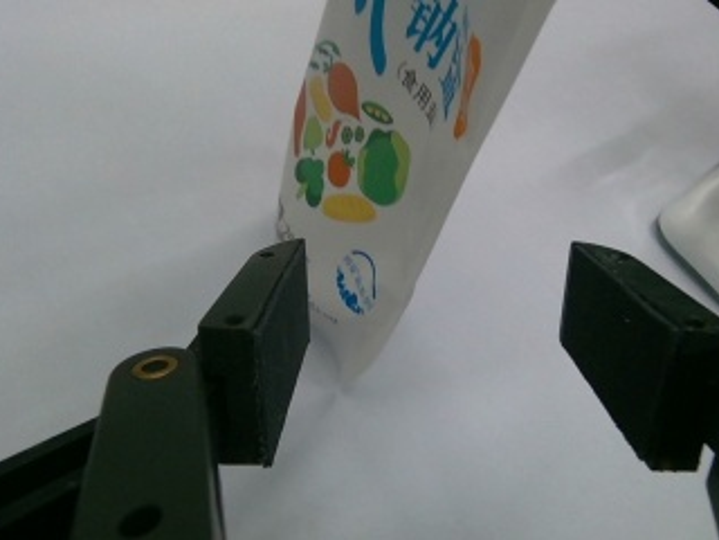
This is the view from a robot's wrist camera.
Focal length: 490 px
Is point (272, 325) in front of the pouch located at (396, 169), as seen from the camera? Yes
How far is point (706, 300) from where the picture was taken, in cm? Approx. 23.8 cm
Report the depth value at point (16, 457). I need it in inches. Approx. 2.6 in
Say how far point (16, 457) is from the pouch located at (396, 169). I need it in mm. Approx. 97 mm
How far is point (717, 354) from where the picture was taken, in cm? Approx. 6.9 cm
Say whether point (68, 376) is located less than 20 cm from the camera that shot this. Yes
